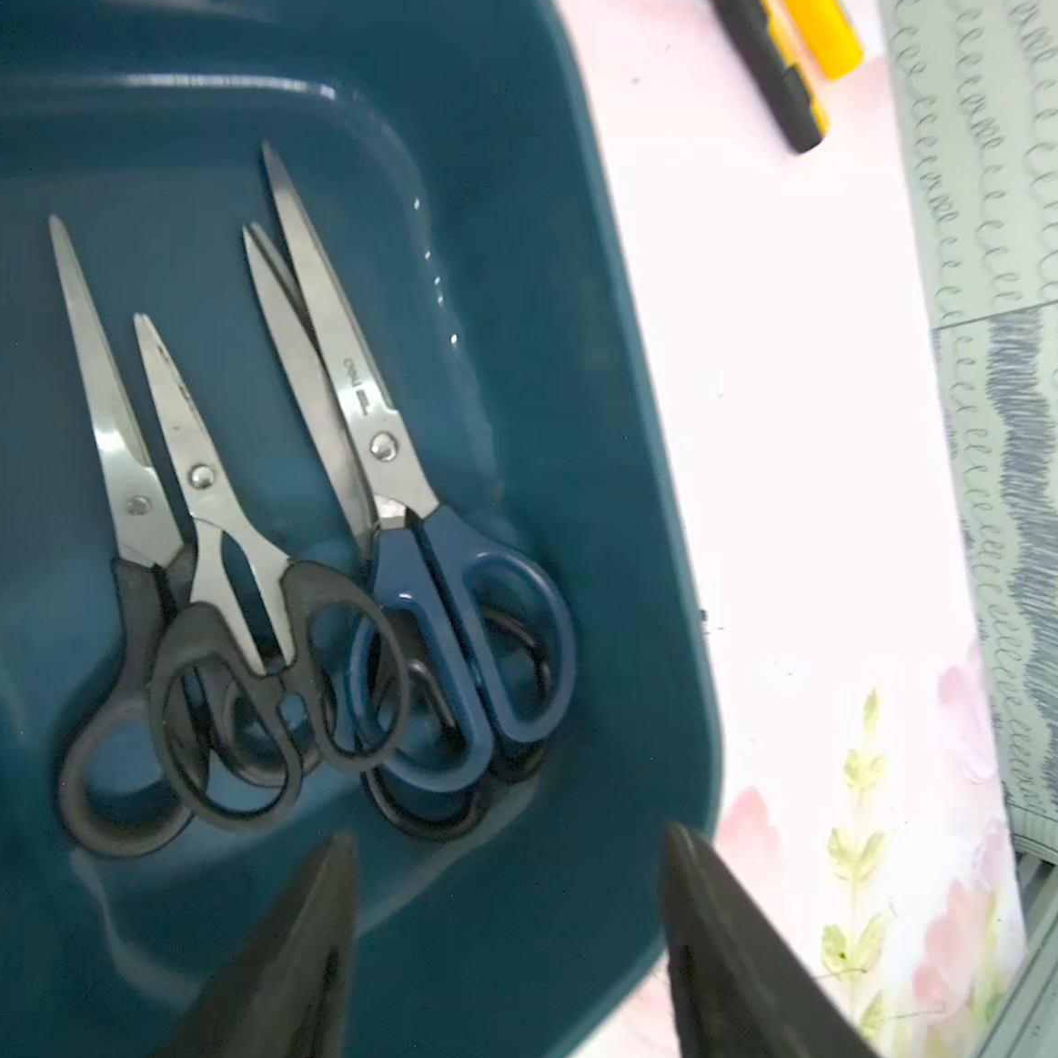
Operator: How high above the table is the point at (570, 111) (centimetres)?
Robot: Its height is 6.7cm.
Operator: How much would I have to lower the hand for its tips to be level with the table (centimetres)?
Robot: The drop is 9.3cm.
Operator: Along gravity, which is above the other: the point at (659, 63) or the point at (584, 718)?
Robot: The point at (584, 718) is higher.
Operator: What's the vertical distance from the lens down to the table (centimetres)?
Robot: The camera is at 17.4cm.
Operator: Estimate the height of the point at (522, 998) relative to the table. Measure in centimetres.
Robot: Its height is 5.3cm.
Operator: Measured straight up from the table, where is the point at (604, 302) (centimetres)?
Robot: Its height is 6.3cm.
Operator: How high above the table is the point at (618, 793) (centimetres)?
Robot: Its height is 3.9cm.
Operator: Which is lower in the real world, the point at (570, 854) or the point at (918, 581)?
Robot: It's the point at (918, 581).
